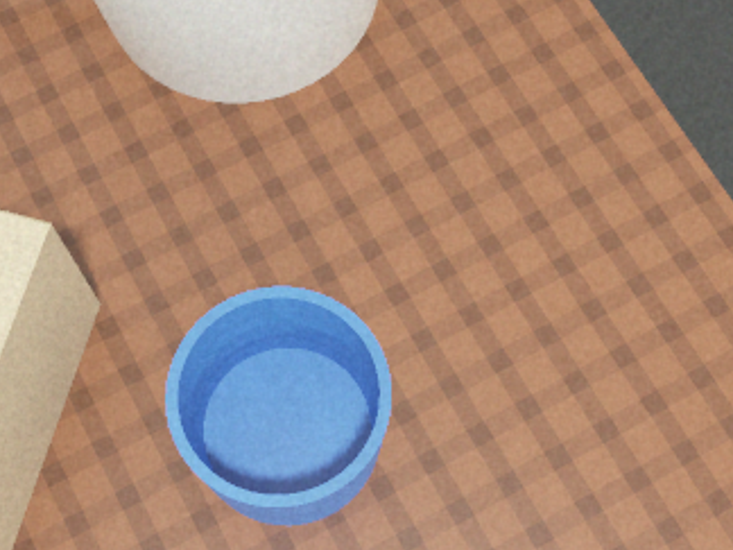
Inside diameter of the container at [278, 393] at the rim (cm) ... 4.3 cm
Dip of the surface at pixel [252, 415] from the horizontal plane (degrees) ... 0°
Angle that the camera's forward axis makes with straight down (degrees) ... 20°
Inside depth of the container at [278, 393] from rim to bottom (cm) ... 3.3 cm
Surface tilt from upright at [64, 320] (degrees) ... 0°
